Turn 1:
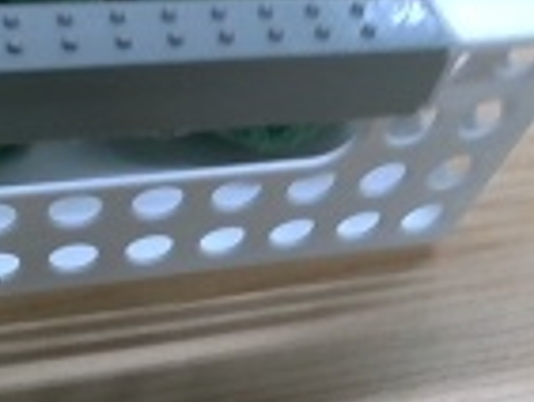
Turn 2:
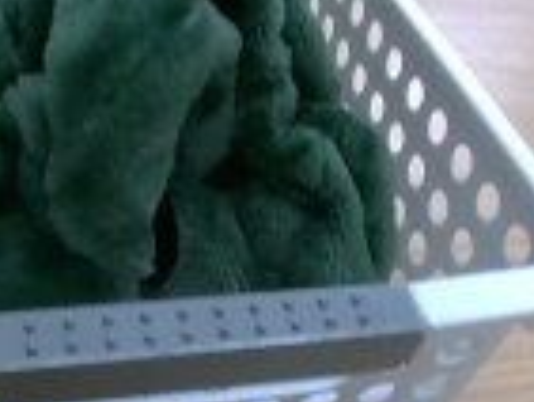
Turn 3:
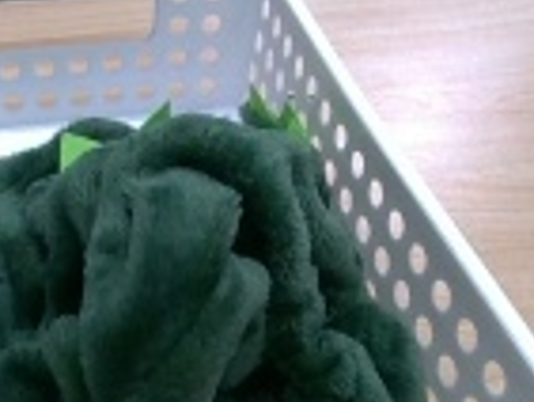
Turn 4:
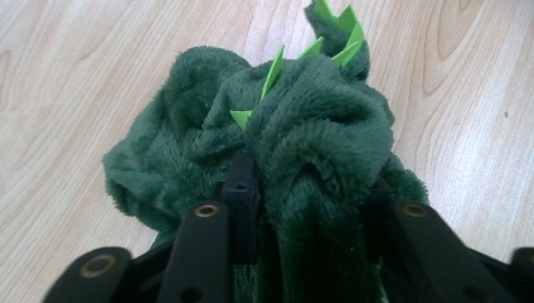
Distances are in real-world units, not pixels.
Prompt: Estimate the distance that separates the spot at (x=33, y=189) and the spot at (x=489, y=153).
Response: It comes to 11.7 in.

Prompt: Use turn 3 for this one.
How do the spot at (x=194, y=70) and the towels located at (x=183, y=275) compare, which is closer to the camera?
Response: That would be the towels located at (x=183, y=275).

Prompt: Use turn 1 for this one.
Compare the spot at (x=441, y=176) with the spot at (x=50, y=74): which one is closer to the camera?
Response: I'd say the spot at (x=50, y=74).

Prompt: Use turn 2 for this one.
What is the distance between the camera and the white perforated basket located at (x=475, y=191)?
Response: Its depth is about 8.0 in.

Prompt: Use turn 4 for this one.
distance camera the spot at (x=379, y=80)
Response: About 7.2 in.

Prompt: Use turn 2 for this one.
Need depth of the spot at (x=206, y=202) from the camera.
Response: 8.4 in from the camera.

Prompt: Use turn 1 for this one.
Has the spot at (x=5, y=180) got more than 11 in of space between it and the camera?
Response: No

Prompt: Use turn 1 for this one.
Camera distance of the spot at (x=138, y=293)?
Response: I'd estimate 6.6 in.

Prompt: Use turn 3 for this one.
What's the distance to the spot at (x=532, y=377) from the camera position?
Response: About 7.7 in from the camera.

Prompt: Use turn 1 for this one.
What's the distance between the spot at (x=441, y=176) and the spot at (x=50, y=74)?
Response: Straight line: 3.6 in.

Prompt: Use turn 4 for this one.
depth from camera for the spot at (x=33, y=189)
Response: About 7.0 in.

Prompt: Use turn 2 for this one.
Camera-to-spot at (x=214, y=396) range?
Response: It's about 6.8 in away.

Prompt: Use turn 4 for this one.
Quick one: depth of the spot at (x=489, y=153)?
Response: About 6.9 in from the camera.

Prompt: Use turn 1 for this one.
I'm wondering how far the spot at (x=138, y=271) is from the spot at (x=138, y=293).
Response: 0.4 in or so.

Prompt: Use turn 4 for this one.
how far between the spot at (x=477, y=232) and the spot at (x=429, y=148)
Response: Approximately 2.3 in.

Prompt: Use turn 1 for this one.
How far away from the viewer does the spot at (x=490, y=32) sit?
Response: Close to 4.5 in.

